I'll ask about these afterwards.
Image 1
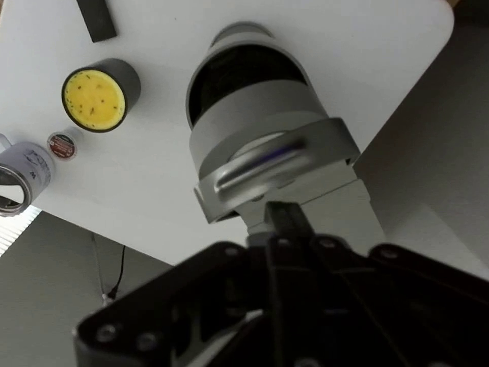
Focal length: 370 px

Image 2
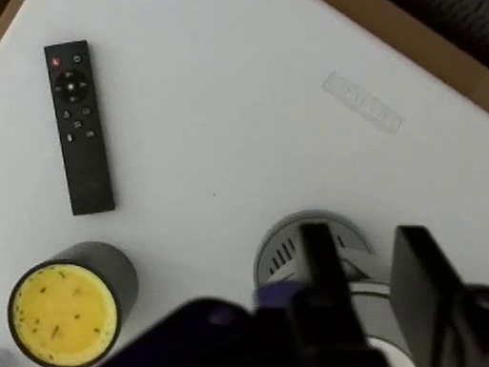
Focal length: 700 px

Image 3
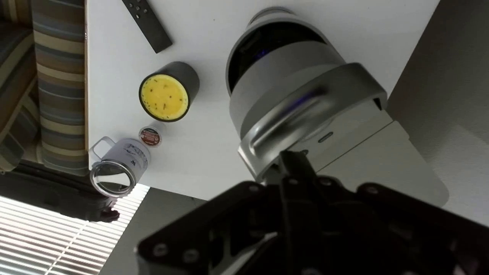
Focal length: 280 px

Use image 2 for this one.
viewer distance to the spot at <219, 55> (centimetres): 62.0
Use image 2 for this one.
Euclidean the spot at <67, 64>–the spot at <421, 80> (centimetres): 31.1
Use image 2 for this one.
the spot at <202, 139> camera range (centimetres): 62.6
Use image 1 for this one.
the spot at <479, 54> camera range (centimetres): 79.8
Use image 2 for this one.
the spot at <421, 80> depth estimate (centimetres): 61.9
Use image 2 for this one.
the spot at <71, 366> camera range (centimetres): 54.8
